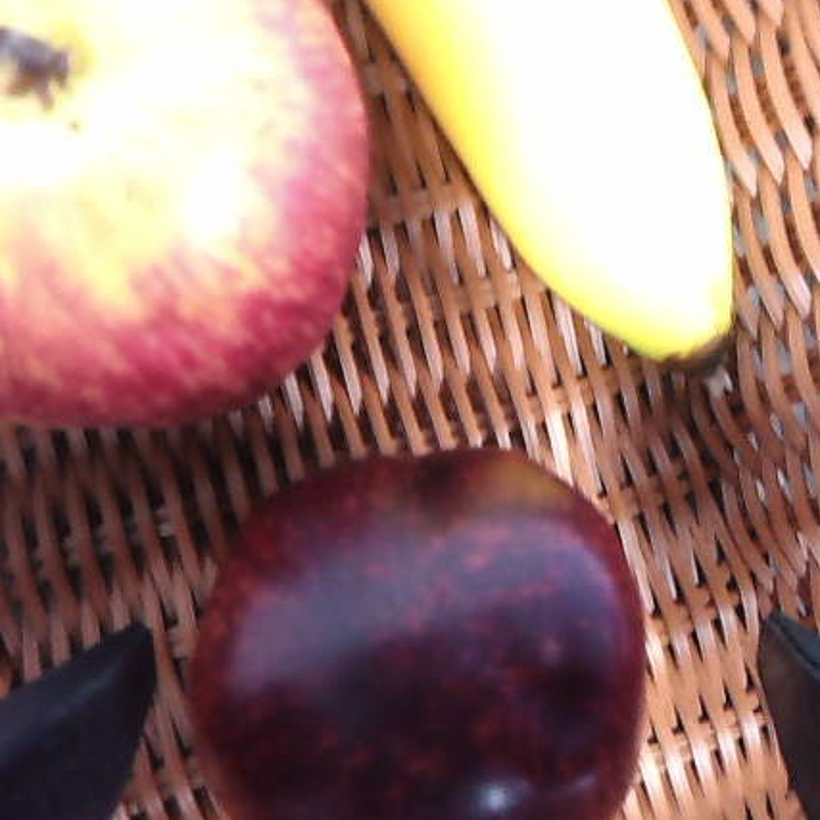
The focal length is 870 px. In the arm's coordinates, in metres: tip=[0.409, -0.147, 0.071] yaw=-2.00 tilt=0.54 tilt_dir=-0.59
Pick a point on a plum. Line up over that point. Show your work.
Plum: pixel (421, 667)
Where the gripper would land: (467, 642)
Gap right in the picture: about -0.008 m
Gap up in the picture: about -0.002 m
Picture right, in the arm's axes = (cos(yaw), sin(yaw)) = (cos(-2.00), sin(-2.00)) = (-0.416, -0.909)
Picture up, in the arm's axes = (-sin(yaw), cos(yaw)) = (0.909, -0.416)
Move = gap right * picture right + gap up * picture up = -0.008 * (-0.416, -0.909) + (-0.002) * (0.909, -0.416) = (0.002, 0.008) m
Goal = tip + move = (0.409, -0.147) + (0.002, 0.008) = (0.411, -0.139) m
Length of the move = sqrt(0.002^2 + 0.008^2) = 0.008 m
Already lined up (within 0.02 m)? 0.008 < 0.02, so yes
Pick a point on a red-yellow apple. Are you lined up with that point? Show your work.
Red-yellow apple: pixel (81, 183)
Where the gripper would land: (467, 642)
Gap right in the picture: about -0.044 m
Gap up in the picture: about 0.049 m
Picture right, in the arm's axes = (cos(yaw), sin(yaw)) = (cos(-2.00), sin(-2.00)) = (-0.416, -0.909)
Picture up, in the arm's axes = (-sin(yaw), cos(yaw)) = (0.909, -0.416)
Move = gap right * picture right + gap up * picture up = -0.044 * (-0.416, -0.909) + 0.049 * (0.909, -0.416) = (0.063, 0.020) m
Goal = tip + move = (0.409, -0.147) + (0.063, 0.020) = (0.472, -0.127) m
Length of the move = sqrt(0.063^2 + 0.020^2) = 0.066 m
Lined up (within 0.02 m)? 0.066 >= 0.02, so no
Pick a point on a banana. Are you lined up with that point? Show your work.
Banana: pixel (571, 144)
Where the gripper would land: (467, 642)
Gap right in the picture: about 0.015 m
Gap up in the picture: about 0.073 m
Picture right, in the arm's axes = (cos(yaw), sin(yaw)) = (cos(-2.00), sin(-2.00)) = (-0.416, -0.909)
Picture up, in the arm's axes = (-sin(yaw), cos(yaw)) = (0.909, -0.416)
Move = gap right * picture right + gap up * picture up = 0.015 * (-0.416, -0.909) + 0.073 * (0.909, -0.416) = (0.060, -0.044) m
Goal = tip + move = (0.409, -0.147) + (0.060, -0.044) = (0.469, -0.191) m
Length of the move = sqrt(0.060^2 + (-0.044)^2) = 0.074 m
Lined up (within 0.02 m)? 0.074 >= 0.02, so no
